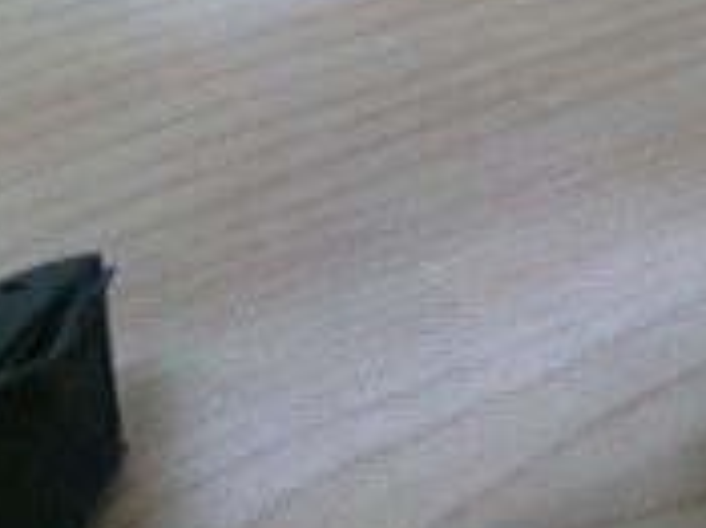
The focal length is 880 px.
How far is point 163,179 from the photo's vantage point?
0.401 ft

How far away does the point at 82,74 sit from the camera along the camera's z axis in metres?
0.131

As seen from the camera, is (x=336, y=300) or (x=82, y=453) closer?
(x=82, y=453)

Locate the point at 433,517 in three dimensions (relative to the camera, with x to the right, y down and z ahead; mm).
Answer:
(9, 30, 100)

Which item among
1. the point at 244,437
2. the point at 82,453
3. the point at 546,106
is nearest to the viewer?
the point at 82,453

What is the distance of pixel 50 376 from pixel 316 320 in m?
0.044

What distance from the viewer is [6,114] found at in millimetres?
127

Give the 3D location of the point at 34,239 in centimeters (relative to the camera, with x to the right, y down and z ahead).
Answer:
(-4.2, -0.3, 11.8)

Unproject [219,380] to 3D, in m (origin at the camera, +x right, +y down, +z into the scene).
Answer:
(-0.016, 0.015, 0.108)

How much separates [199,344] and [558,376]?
0.045 m

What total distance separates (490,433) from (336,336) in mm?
23

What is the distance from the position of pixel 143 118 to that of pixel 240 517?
0.059 m

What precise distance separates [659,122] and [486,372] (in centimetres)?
4.8

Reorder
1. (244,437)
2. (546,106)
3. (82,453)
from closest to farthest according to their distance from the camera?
(82,453) < (244,437) < (546,106)

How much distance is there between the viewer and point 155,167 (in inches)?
4.85

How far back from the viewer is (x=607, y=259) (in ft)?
0.383

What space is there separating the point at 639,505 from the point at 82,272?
68 millimetres

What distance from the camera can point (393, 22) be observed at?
5.37 inches

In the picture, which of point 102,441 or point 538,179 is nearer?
point 102,441

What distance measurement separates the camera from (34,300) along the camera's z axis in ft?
0.259

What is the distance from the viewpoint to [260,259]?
4.59 inches

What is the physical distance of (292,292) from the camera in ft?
0.375

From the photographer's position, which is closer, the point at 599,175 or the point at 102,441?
the point at 102,441
